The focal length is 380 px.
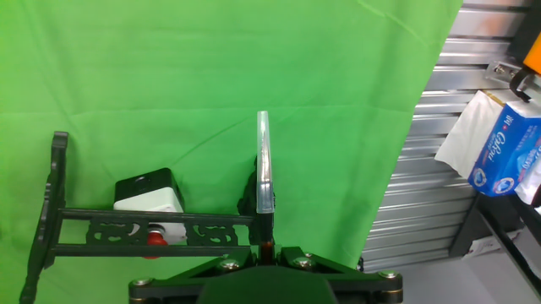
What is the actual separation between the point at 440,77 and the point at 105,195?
47.3cm

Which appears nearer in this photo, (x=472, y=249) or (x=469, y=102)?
(x=469, y=102)

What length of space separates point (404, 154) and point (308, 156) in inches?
6.56

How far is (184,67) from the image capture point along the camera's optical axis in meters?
0.413

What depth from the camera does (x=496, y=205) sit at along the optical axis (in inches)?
29.40

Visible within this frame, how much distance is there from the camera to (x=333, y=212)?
647 mm

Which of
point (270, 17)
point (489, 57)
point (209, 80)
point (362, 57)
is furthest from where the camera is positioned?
point (489, 57)

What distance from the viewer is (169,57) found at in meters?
0.401

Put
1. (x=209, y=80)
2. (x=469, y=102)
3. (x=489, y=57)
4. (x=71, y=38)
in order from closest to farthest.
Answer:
(x=71, y=38)
(x=209, y=80)
(x=489, y=57)
(x=469, y=102)

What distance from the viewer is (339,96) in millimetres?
493

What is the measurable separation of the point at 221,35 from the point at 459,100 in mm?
366

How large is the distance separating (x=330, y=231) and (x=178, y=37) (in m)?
0.436

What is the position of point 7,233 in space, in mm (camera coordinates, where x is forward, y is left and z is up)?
(491, 341, -109)

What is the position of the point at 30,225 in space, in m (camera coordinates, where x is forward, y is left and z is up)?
(0.493, 0.312, -0.100)

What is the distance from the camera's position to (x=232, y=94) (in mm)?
449

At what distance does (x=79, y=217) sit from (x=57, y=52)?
0.169 m

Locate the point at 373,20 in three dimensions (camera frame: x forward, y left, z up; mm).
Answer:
(436, -114, 146)

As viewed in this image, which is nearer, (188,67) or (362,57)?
(188,67)

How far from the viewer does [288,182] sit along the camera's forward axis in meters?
0.573

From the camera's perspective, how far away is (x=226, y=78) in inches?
17.12

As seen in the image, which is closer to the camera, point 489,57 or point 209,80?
point 209,80

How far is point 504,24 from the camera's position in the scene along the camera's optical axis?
494 millimetres

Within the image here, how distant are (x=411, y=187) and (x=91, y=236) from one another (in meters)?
0.505
